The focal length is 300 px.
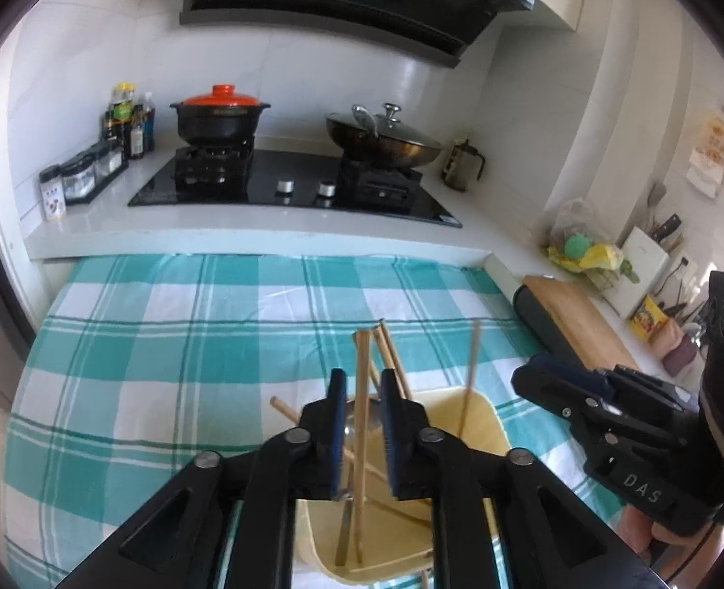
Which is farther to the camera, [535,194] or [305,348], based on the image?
[535,194]

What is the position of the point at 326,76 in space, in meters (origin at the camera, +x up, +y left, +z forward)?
(0.707, 0.114, 0.763)

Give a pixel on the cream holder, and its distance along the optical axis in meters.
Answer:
(487, 422), 0.214 meters

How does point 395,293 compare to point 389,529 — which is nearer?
point 389,529

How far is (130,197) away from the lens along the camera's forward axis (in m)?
0.455

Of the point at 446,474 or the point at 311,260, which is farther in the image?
the point at 311,260

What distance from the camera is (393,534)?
0.196 m

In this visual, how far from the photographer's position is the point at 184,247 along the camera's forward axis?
43.4cm

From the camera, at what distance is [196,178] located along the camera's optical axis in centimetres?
55.8

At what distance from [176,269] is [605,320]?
34.80 inches

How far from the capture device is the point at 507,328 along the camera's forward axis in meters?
0.522

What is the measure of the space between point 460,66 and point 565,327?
0.971 meters

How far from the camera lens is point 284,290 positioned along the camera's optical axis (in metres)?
0.445

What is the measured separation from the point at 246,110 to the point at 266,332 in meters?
0.502

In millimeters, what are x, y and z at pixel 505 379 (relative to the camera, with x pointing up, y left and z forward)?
(-132, -226, 413)

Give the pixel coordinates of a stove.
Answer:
[286,177]

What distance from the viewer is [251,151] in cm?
68.2

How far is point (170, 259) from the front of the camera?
0.422 m

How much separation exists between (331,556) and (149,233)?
20.26 inches
